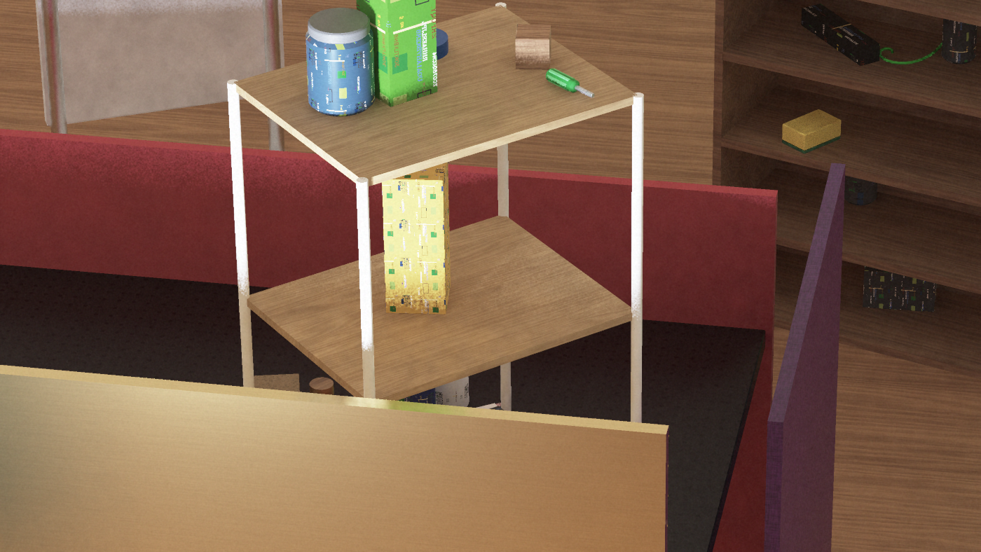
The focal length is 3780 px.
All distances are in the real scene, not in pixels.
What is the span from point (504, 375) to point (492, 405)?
7.0 cm

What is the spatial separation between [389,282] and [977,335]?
2295 mm

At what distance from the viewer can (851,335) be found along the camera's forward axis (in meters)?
6.924

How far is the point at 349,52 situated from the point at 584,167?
115.27 inches

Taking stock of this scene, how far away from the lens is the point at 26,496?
4.571m

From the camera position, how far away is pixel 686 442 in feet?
17.109

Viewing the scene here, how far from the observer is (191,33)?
21.216ft

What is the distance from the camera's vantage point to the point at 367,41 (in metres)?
4.654

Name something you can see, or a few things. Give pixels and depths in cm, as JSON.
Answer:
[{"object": "box", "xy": [417, 242], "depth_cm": 483.2}, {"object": "screwdriver", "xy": [566, 82], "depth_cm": 473.2}]

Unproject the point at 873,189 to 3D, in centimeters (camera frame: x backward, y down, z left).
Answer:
(-698.1, -16.0, -70.7)

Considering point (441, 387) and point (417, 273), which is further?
point (441, 387)

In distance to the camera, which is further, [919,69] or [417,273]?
[919,69]

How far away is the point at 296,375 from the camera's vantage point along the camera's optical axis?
5218 mm

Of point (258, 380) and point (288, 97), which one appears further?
point (258, 380)

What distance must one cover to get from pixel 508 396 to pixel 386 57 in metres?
0.738

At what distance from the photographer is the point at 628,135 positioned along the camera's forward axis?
7.665 meters

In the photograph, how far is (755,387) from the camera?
5530 millimetres

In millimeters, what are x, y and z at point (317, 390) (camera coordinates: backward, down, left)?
(-5210, 158, 238)
